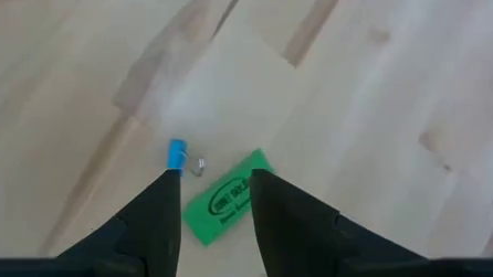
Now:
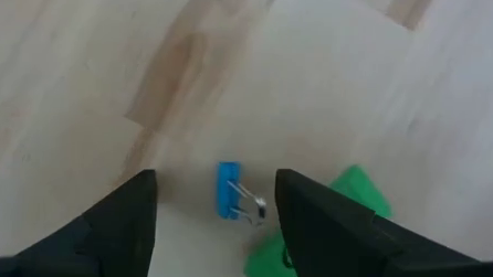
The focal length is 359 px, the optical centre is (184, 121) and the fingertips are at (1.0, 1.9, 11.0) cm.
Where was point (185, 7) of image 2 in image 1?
[159, 33]
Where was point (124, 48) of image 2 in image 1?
[115, 55]
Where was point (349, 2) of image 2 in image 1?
[261, 45]
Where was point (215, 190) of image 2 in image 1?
[167, 156]
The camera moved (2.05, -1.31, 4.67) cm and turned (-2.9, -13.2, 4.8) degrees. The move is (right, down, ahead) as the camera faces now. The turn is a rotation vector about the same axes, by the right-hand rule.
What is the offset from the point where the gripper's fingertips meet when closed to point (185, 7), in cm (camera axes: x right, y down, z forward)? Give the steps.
Same point in image 1: (159, 33)
Lens distortion: small
Corrected for the turn = (159, 33) rotated by (2.9, 13.2, -4.8) degrees = (234, 12)
Shift in x = 234 - 185 = 49 px
Pixels from centre = 234 - 184 = 50 px
Depth = (focal length * move right - pixels from centre * move ahead) / shift = (359 * 2.05 - 50 * 4.67) / 49 = (735.95 - 233.5) / 49 = 502.45 / 49 = 10.3 cm
Right of the camera = (x - centre x) * depth / focal length = (185 - 184) * 10.3 / 359 = 0.0 cm
Down from the camera = (y - centre y) * depth / focal length = (7 - 121) * 10.3 / 359 = -3.3 cm
From the fingertips = (right, down, depth) - fingertips = (0.0, -3.3, 10.3) - (1.0, 1.9, 11.0) = (-1.0, -5.2, -0.7) cm
Between the fingers? no
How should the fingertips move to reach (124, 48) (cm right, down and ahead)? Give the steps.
Same point in image 1: (115, 55)
Lens distortion: small
Corrected for the turn = (115, 55) rotated by (2.9, 13.2, -4.8) degrees = (192, 40)
Shift in x = 192 - 124 = 68 px
Pixels from centre = 192 - 184 = 8 px
Depth = (focal length * move right - pixels from centre * move ahead) / shift = (359 * 2.05 - 8 * 4.67) / 68 = (735.95 - 37.36) / 68 = 698.59 / 68 = 10.3 cm
Right of the camera = (x - centre x) * depth / focal length = (124 - 184) * 10.3 / 359 = -1.7 cm
Down from the camera = (y - centre y) * depth / focal length = (48 - 121) * 10.3 / 359 = -2.1 cm
From the fingertips = (right, down, depth) - fingertips = (-1.7, -2.1, 10.3) - (1.0, 1.9, 11.0) = (-2.7, -4.0, -0.7) cm
Between the fingers? no
